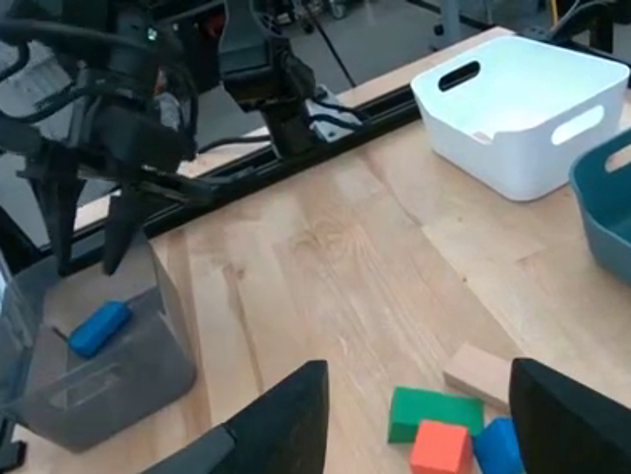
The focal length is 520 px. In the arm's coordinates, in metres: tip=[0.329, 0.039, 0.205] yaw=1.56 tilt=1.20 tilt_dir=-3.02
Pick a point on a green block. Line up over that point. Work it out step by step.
Green block: pixel (420, 405)
Going straight down, the gripper lands: below the image
Gap right in the image: about -0.042 m
Gap up in the image: about 0.132 m
Image right, in the arm's axes = (cos(yaw), sin(yaw)) = (cos(1.56), sin(1.56)) = (0.011, 1.000)
Image up, in the arm's axes = (-sin(yaw), cos(yaw)) = (-1.000, 0.011)
Move = gap right * image right + gap up * image up = -0.042 * (0.011, 1.000) + 0.132 * (-1.000, 0.011) = (-0.132, -0.041) m
New position = tip + move = (0.329, 0.039) + (-0.132, -0.041) = (0.197, -0.002) m
Length of the move = sqrt((-0.132)^2 + (-0.041)^2) = 0.138 m
Already lined up (within 0.02 m)? 0.138 >= 0.02, so no
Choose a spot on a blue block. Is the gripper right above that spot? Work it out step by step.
Blue block: pixel (498, 455)
Going straight down, the gripper lands: below the image
Gap right in the image: about 0.001 m
Gap up in the image: about 0.090 m
Image right, in the arm's axes = (cos(yaw), sin(yaw)) = (cos(1.56), sin(1.56)) = (0.011, 1.000)
Image up, in the arm's axes = (-sin(yaw), cos(yaw)) = (-1.000, 0.011)
Move = gap right * image right + gap up * image up = 0.001 * (0.011, 1.000) + 0.090 * (-1.000, 0.011) = (-0.090, 0.002) m
New position = tip + move = (0.329, 0.039) + (-0.090, 0.002) = (0.239, 0.041) m
Length of the move = sqrt((-0.090)^2 + 0.002^2) = 0.090 m
Lined up (within 0.02 m)? 0.090 >= 0.02, so no
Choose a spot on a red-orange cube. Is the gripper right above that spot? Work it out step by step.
Red-orange cube: pixel (441, 450)
Going straight down, the gripper lands: below the image
Gap right in the image: about -0.030 m
Gap up in the image: about 0.091 m
Image right, in the arm's axes = (cos(yaw), sin(yaw)) = (cos(1.56), sin(1.56)) = (0.011, 1.000)
Image up, in the arm's axes = (-sin(yaw), cos(yaw)) = (-1.000, 0.011)
Move = gap right * image right + gap up * image up = -0.030 * (0.011, 1.000) + 0.091 * (-1.000, 0.011) = (-0.091, -0.029) m
New position = tip + move = (0.329, 0.039) + (-0.091, -0.029) = (0.238, 0.010) m
Length of the move = sqrt((-0.091)^2 + (-0.029)^2) = 0.096 m
Lined up (within 0.02 m)? 0.096 >= 0.02, so no
